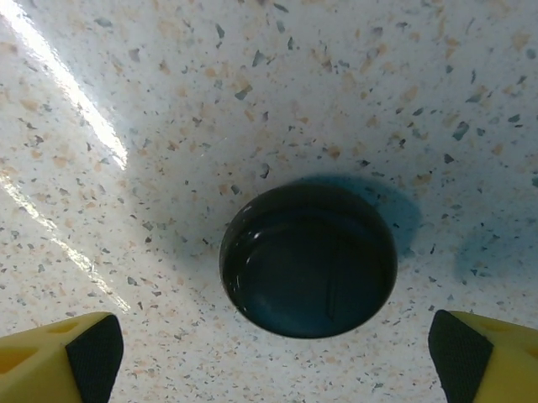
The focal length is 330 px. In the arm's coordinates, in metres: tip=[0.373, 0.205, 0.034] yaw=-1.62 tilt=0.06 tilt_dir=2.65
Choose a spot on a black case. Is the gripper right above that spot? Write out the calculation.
Black case: pixel (308, 260)
Where the gripper would land: (275, 320)
Error right in the picture ~ 0.008 m
Error up in the picture ~ 0.021 m
Picture right, in the arm's axes = (cos(yaw), sin(yaw)) = (cos(-1.62), sin(-1.62)) = (-0.049, -0.999)
Picture up, in the arm's axes = (-sin(yaw), cos(yaw)) = (0.999, -0.049)
Move = error right * picture right + error up * picture up = 0.008 * (-0.049, -0.999) + 0.021 * (0.999, -0.049) = (0.021, -0.009) m
Target = tip + move = (0.373, 0.205) + (0.021, -0.009) = (0.394, 0.196) m
Distance to move = sqrt(0.021**2 + (-0.009)**2) = 0.023 m
Lined up (within 0.02 m)? 0.023 >= 0.02, so no
